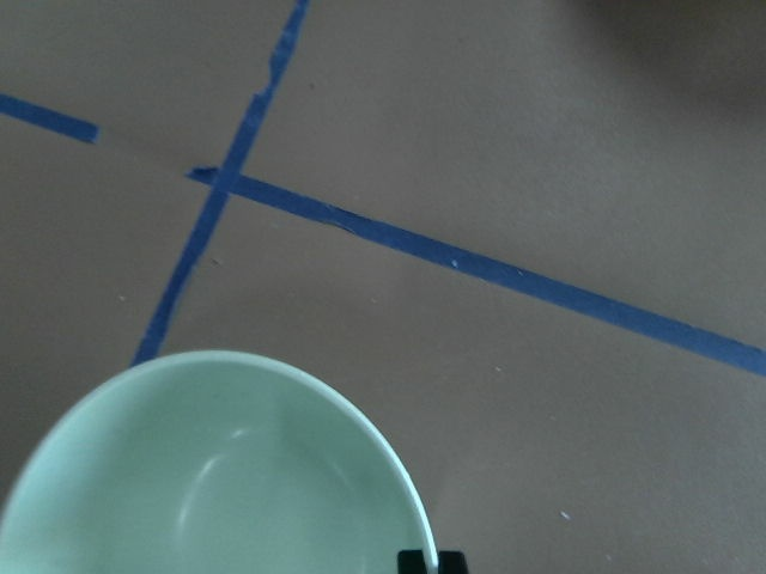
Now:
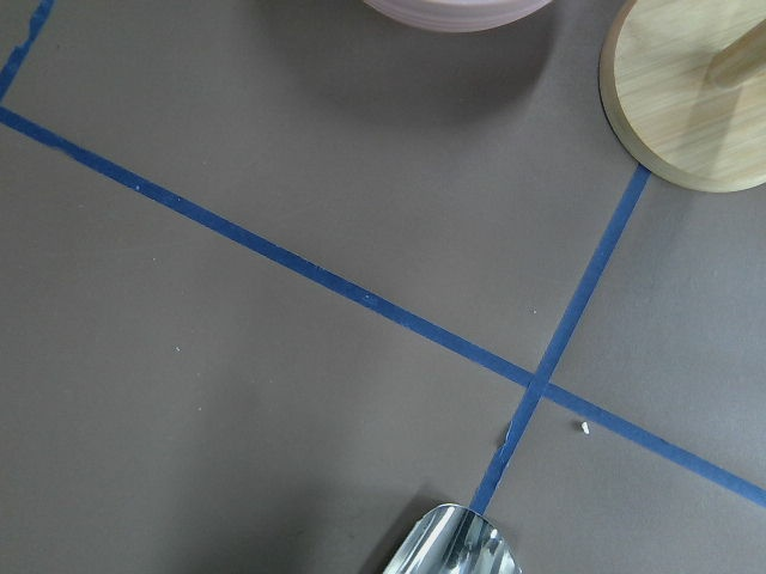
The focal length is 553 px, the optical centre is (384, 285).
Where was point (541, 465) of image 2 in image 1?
out of view
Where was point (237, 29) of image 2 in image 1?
[559, 27]
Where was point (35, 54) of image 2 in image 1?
[282, 100]
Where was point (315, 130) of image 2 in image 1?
[708, 145]
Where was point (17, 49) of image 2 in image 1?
[256, 98]
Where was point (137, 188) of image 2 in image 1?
[453, 263]
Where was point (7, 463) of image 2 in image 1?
out of view
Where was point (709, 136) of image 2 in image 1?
out of view
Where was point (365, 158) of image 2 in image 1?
out of view
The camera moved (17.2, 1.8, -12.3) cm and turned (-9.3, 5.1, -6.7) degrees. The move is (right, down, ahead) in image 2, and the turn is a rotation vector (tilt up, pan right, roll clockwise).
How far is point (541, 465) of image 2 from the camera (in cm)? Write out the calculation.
Same point in image 1: out of view, so can't triangulate
Depth by eye ~ 35.0 cm
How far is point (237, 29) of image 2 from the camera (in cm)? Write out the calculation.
Same point in image 1: (559, 27)
Lens distortion: small
Without the rotation = (559, 27) rotated by (9.3, -5.1, 6.7) degrees = (555, -61)
Shift in x = 555 - 237 = 318 px
Pixels from centre = 555 - 384 = 171 px
Depth = (focal length * move right - pixels from centre * move ahead) / shift = (553 * 17.2 - 171 * (-12.3)) / 318 = (9511.6 - (-2103.3)) / 318 = 11614.9 / 318 = 36.5 cm
